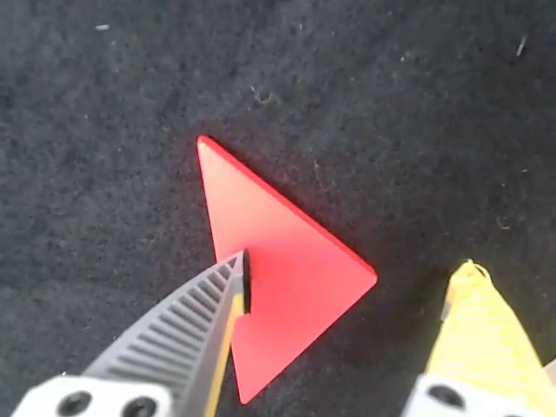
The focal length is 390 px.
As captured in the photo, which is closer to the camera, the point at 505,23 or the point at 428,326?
the point at 505,23

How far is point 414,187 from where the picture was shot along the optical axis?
0.12 meters

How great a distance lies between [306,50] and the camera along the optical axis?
10.8 cm

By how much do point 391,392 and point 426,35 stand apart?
0.13 metres

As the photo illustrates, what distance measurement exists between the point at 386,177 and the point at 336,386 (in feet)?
0.27

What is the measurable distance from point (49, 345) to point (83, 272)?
0.03 m

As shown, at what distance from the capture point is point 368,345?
14.4 centimetres

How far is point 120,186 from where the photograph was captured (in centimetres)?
12.0

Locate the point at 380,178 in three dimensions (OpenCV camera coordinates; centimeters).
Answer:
(3.4, -0.8, 12.2)

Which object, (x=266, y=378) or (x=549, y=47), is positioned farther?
(x=266, y=378)

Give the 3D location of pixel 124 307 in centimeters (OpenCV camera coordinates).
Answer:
(-4.9, 3.5, 13.5)

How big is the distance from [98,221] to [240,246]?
4.5 centimetres

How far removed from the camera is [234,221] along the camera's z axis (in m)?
0.12

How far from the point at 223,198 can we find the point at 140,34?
5.0 cm

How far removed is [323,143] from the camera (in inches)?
4.63

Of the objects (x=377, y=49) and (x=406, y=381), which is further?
(x=406, y=381)

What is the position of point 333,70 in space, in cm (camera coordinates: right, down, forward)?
(1.8, -3.7, 11.0)

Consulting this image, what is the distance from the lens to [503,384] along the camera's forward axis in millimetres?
79

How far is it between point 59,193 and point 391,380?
0.438ft

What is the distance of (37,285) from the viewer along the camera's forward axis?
5.20 inches

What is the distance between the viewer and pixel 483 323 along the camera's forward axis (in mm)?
97
